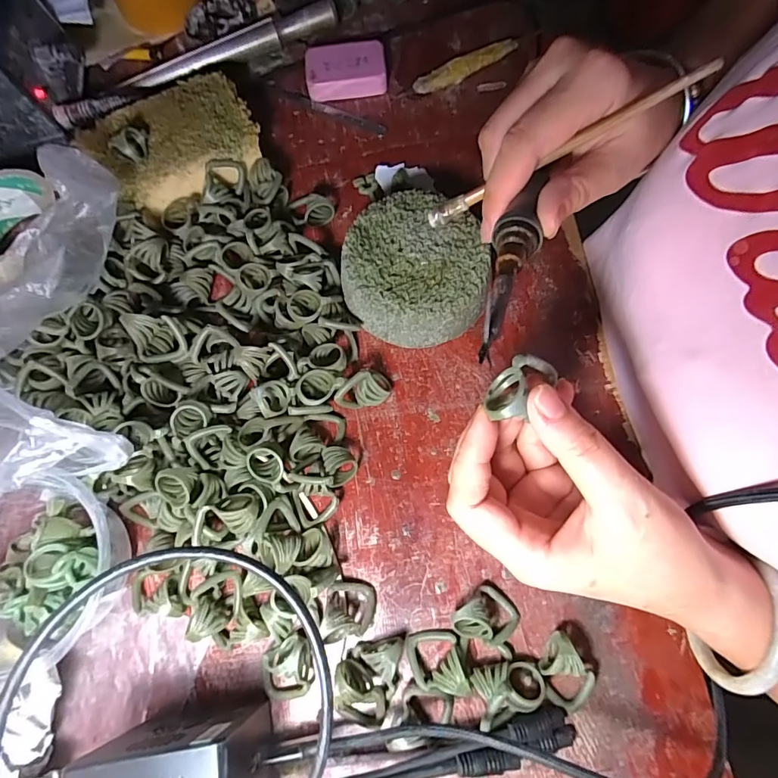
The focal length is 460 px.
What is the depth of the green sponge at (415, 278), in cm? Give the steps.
Opposite edges: (415, 188), (415, 348)
Real size ≈ 11.7 cm
Apparent size = 348 - 188 = 160 px
Depth = focal length * real size / apparent size = 460 * 11.7 / 160 = 33.6 cm
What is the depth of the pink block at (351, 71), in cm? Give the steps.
Opposite edges: (305, 71), (386, 71)
Real size ≈ 7.3 cm
Apparent size = 386 - 305 = 81 px
Depth = focal length * real size / apparent size = 460 * 7.3 / 81 = 41.5 cm
